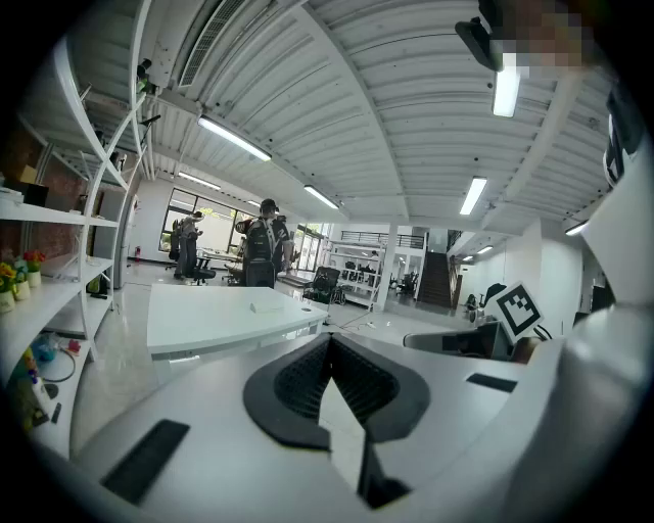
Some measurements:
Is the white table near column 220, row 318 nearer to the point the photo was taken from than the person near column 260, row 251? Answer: Yep
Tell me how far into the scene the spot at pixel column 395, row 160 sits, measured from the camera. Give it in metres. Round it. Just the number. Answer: 2.09
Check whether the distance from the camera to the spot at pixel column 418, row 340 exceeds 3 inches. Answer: Yep
